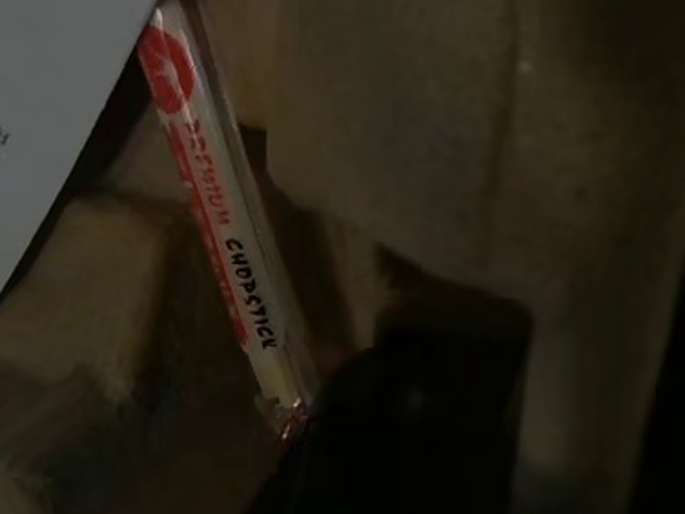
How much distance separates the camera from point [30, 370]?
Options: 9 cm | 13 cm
13 cm
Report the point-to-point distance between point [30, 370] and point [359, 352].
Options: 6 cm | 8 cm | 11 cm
6 cm
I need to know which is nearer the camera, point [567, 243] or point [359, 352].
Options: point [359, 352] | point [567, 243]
point [567, 243]
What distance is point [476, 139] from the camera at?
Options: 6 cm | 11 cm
6 cm
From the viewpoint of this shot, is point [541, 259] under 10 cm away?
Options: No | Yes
Yes
